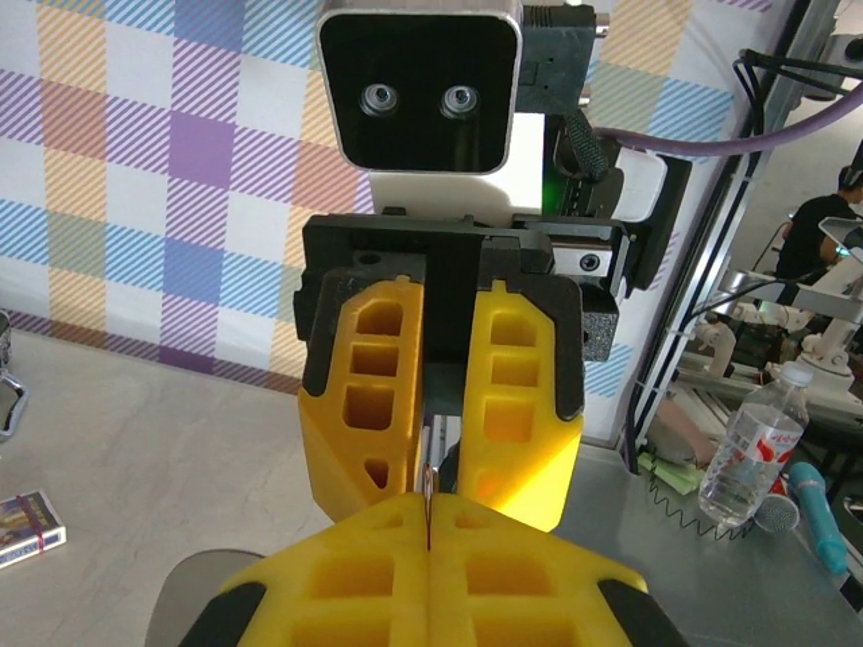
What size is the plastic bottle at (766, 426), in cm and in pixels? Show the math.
Real size ~ 22.8 cm
Opposite edges: (712, 517), (803, 366)
Apparent size = sqrt((803 - 712)**2 + (517 - 366)**2) = 176 px
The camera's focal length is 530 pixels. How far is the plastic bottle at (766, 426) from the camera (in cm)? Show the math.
Distance = focal length * real size / apparent size = 530 * 22.8 / 176 = 68.7 cm
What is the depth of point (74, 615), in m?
0.40
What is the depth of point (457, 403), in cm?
17.3
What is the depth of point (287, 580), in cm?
6.5
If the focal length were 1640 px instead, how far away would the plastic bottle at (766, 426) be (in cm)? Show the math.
Distance = focal length * real size / apparent size = 1640 * 22.8 / 176 = 212.5 cm
